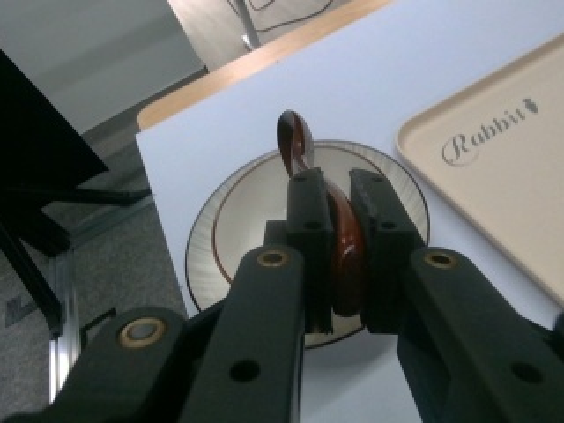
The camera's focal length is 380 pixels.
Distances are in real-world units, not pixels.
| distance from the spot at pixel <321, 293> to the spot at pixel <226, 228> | 17.0cm |
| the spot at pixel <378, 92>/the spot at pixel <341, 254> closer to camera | the spot at pixel <341, 254> |
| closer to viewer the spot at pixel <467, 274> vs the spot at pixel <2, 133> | the spot at pixel <467, 274> |
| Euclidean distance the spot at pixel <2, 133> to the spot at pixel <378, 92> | 118.3cm |
